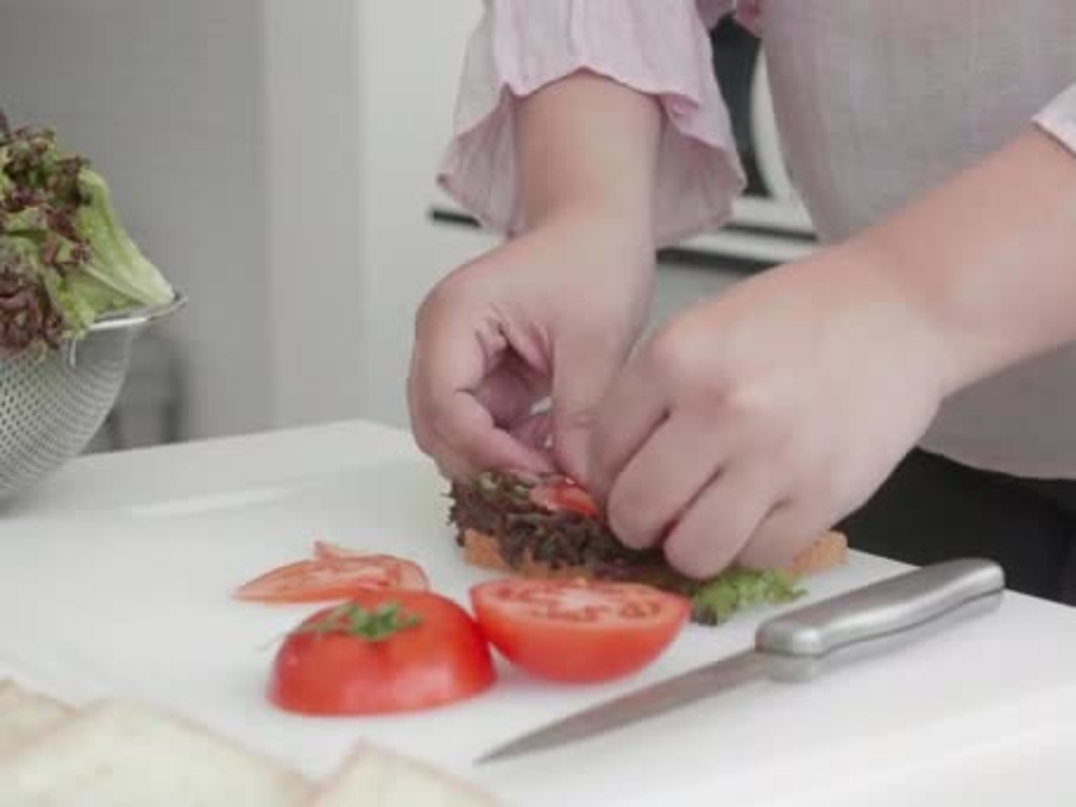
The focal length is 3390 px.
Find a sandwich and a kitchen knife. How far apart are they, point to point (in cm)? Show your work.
Sandwich: at (600, 555), depth ≈ 113.7 cm
Kitchen knife: at (801, 645), depth ≈ 102.5 cm
Difference in the image plane ≈ 6.8 cm
Depth difference = 113.7 − 102.5 = 11.2 cm
Straight-line distance = √(difference in the image plane² + depth difference²) = √(6.8² + 11.2²) = 13.1 cm
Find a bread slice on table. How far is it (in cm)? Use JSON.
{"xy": [539, 569], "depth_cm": 115.7}
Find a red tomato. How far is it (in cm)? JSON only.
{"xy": [381, 657], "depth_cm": 102.0}
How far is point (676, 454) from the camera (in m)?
1.055
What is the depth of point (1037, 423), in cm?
124.6
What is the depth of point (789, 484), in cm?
105.1
